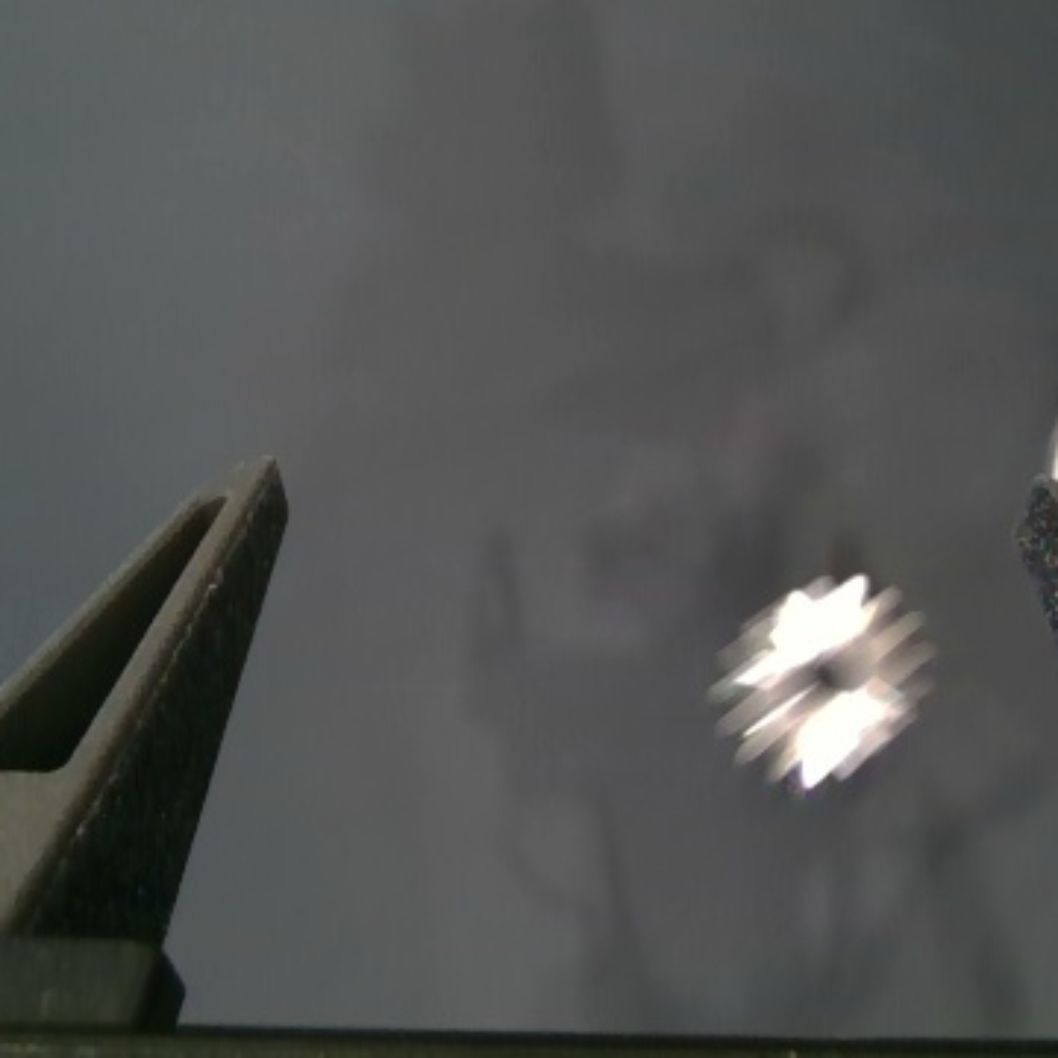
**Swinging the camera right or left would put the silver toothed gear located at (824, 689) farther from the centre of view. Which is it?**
left

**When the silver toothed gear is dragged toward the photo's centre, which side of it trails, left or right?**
right

